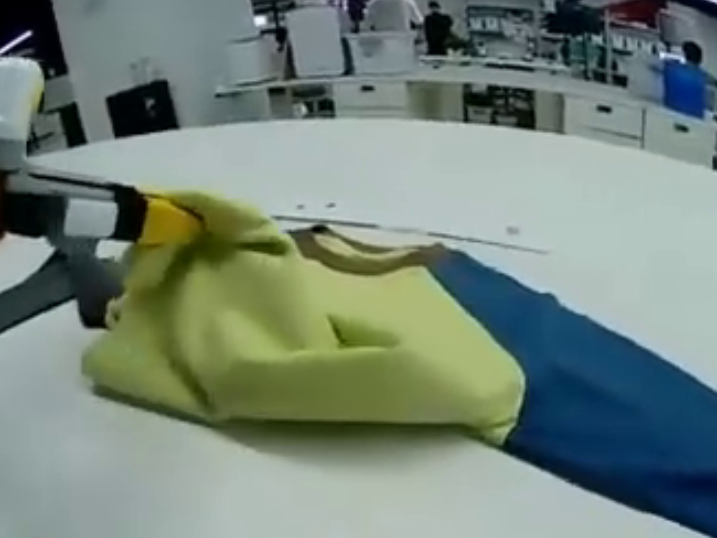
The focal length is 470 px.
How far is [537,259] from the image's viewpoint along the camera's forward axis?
398mm

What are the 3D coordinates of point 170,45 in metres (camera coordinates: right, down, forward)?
(-1.048, -1.430, 2.473)

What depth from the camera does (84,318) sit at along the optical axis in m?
0.333

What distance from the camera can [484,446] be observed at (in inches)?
8.56

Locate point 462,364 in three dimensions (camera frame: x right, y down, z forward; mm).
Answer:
(58, 50, 247)

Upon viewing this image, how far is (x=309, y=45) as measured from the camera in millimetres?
2236

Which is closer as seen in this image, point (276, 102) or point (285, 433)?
point (285, 433)

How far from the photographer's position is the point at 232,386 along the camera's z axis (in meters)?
0.227

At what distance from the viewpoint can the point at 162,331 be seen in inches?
10.31

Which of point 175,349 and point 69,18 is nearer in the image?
point 175,349

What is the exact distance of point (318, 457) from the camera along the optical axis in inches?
8.39

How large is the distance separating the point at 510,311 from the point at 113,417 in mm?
269

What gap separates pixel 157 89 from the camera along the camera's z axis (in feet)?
7.816

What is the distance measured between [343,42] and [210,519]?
241.2cm

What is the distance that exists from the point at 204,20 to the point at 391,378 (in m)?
3.122

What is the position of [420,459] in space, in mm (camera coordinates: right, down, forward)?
(33, 90, 211)

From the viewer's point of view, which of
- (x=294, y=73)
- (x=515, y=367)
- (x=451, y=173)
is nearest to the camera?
(x=515, y=367)

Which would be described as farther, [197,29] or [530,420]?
[197,29]

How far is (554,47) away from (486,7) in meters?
1.109

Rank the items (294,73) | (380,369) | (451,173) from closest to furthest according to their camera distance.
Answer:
(380,369), (451,173), (294,73)

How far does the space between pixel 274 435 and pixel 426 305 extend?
0.479 feet

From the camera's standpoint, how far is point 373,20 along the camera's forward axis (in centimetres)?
379.3

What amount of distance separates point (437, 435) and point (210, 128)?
3.639 feet
